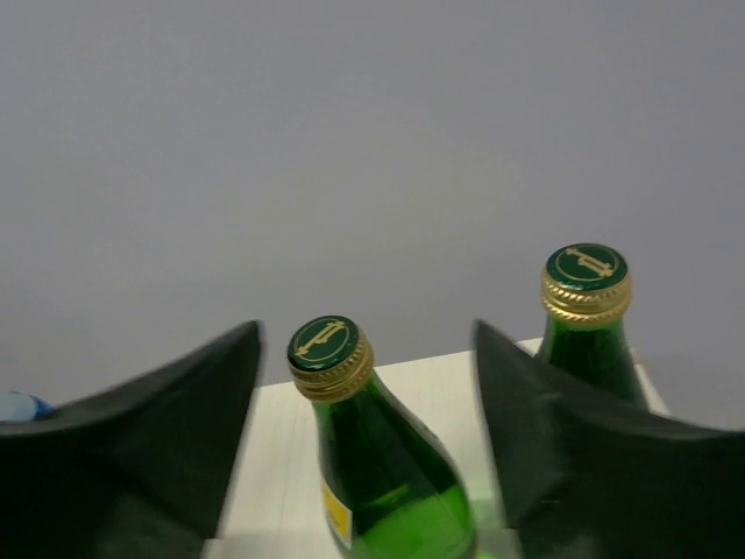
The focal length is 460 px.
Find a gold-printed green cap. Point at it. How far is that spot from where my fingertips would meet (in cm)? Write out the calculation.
Where the fingertips would meet: pixel (365, 334), depth ≈ 14.9 cm
Gold-printed green cap: pixel (586, 278), depth ≈ 14.3 cm
Ahead = object depth - fingertip depth = 14.3 - 14.9 = -0.6 cm
Right of the fingertips ≈ 6.9 cm
Down from the fingertips ≈ -1.8 cm
Total distance = √(ahead² + right² + down²) = √((-0.6)² + 6.9² + (-1.8)²) = 7.2 cm
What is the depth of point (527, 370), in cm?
9.9
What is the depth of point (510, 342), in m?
0.119
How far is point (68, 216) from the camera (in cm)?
42.1
